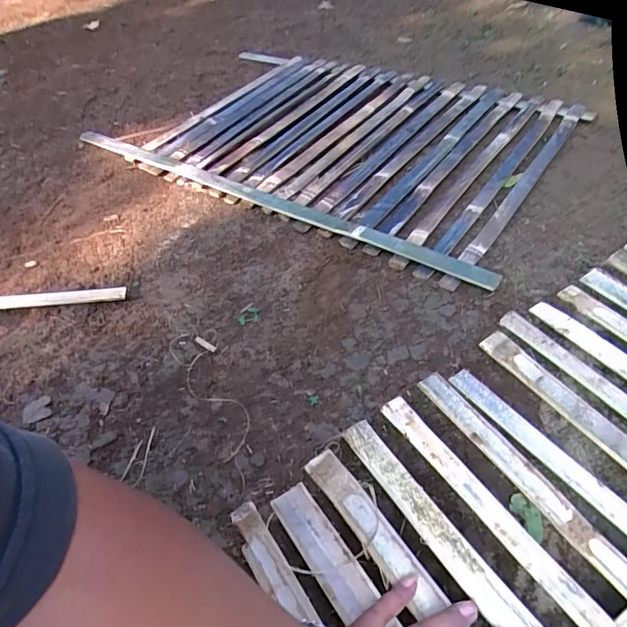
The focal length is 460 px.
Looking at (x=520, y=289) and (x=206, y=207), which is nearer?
(x=520, y=289)

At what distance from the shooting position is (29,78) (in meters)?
1.77

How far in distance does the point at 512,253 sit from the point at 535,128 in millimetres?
408

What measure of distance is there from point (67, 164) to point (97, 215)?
0.27m

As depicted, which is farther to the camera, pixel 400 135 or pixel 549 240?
pixel 400 135

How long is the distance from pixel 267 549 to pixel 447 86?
1.10m

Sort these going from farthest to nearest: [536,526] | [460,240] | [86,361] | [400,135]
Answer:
[400,135]
[460,240]
[86,361]
[536,526]

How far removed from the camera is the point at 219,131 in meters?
1.09

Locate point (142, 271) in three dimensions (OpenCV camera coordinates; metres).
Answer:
(-0.290, -0.072, 0.782)

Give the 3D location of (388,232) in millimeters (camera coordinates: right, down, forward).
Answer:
(127, -136, 776)

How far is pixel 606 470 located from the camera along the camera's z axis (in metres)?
0.49

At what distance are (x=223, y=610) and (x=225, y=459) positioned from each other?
0.34m

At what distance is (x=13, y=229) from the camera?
0.91 metres

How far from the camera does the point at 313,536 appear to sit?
0.42 m

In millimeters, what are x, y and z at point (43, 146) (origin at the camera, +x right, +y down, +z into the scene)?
(-670, -415, 1143)

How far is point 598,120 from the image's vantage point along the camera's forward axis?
3.354ft

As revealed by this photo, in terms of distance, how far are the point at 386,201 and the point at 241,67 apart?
2.642ft

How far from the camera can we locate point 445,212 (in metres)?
0.81

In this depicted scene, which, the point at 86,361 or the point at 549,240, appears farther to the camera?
the point at 549,240

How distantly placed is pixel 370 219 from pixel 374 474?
0.49 meters

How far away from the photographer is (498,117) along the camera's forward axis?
1.01 meters

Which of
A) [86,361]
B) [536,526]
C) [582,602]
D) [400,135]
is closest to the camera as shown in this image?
[582,602]

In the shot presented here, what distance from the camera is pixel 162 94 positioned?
4.213 ft
